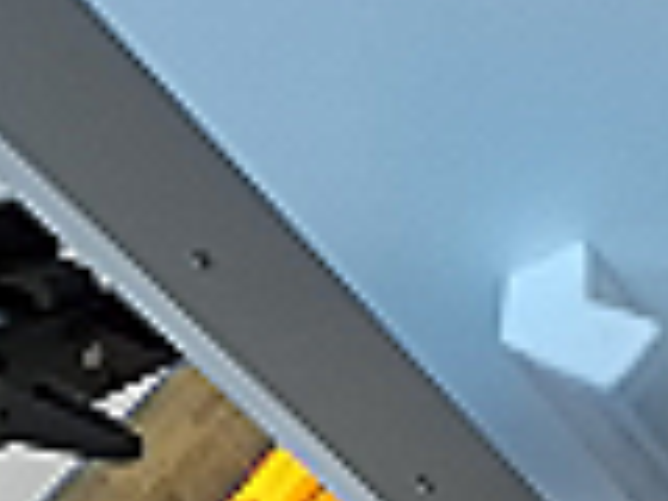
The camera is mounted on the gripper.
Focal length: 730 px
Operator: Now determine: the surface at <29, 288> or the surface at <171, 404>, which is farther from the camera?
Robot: the surface at <171, 404>
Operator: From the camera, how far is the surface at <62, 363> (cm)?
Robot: 35.2 centimeters
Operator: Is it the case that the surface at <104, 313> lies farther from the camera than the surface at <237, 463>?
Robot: no
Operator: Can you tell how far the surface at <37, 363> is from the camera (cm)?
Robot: 34.5 centimeters
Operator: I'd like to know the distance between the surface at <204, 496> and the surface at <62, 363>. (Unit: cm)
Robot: 225.6 centimeters
